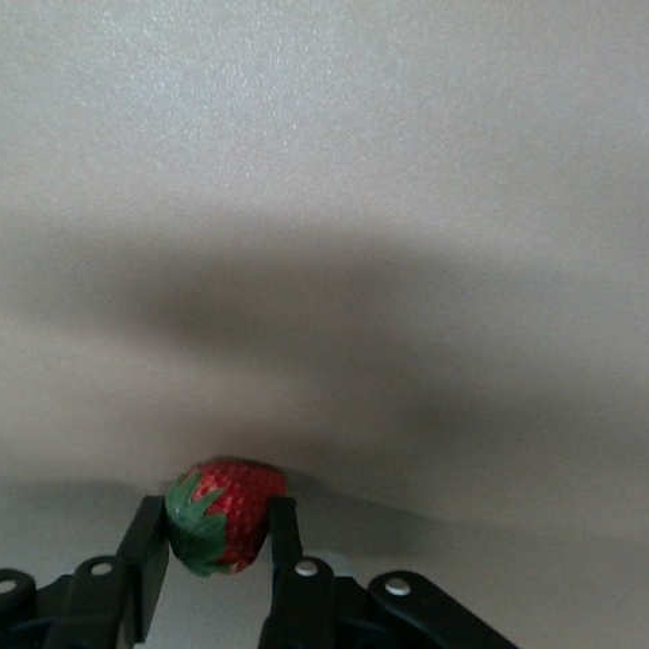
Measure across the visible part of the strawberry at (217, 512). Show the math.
Real size ≈ 3.4 cm
Endpoints: (193, 571), (239, 460)
Size in the image = √((239 − 193)² + (571 − 460)²) = 120 px
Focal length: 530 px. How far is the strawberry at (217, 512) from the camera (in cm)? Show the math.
Depth = focal length × real size ÷ size in the image = 530 × 3.4 ÷ 120 = 15.0 cm
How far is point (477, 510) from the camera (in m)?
0.165
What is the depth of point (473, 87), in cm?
13.1
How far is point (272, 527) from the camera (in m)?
0.140
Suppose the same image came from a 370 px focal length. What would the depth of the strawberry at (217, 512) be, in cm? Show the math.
Depth = focal length × real size ÷ size in the image = 370 × 3.4 ÷ 120 = 10.5 cm
